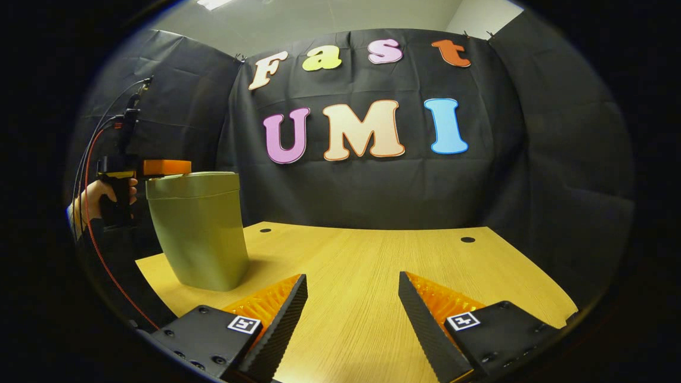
I need the actual distance from the surface at (x=299, y=243) to the surface at (x=375, y=261), not the on-screen one.
309mm.
What's the range from the camera to the surface at (x=257, y=220)?
1090mm.
Which is closer to the camera if you compare the surface at (x=265, y=279) and the surface at (x=484, y=120)?
The surface at (x=265, y=279).
Measure how far the surface at (x=222, y=300) and the surface at (x=265, y=279) are from each other.
136mm.
Camera distance of the surface at (x=375, y=261)?
517mm.
Is it the surface at (x=222, y=300) or the surface at (x=477, y=253) that's farther from the camera?
The surface at (x=477, y=253).
Q: distance between the surface at (x=257, y=220) and the surface at (x=477, y=253)?
1110mm.
